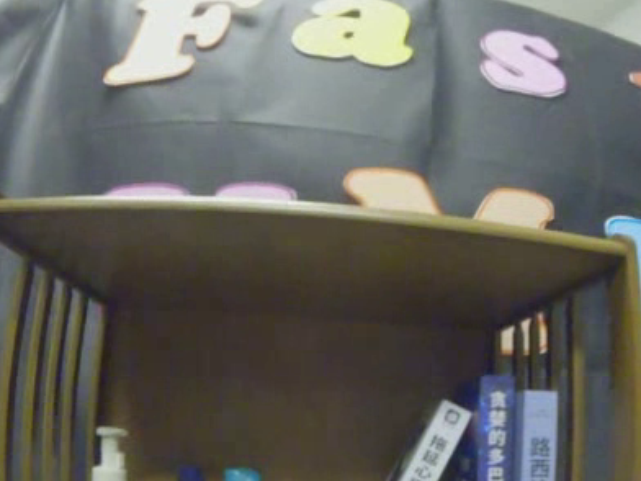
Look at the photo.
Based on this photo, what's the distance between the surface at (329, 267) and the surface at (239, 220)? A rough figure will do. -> 13 centimeters
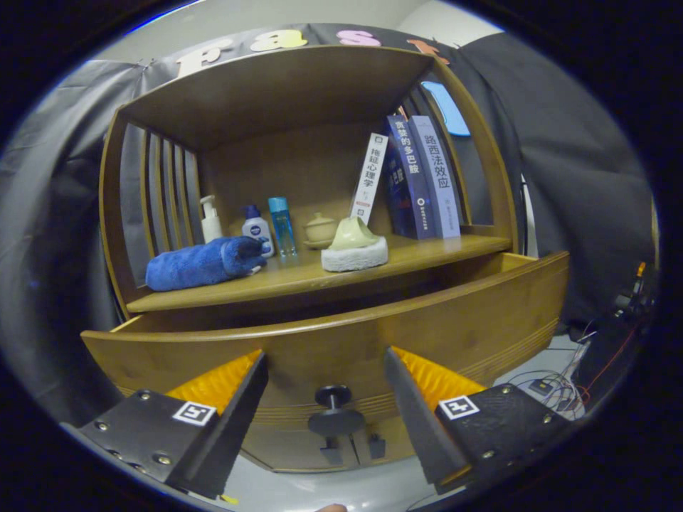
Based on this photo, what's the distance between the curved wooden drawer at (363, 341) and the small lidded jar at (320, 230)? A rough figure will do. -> 35 centimeters
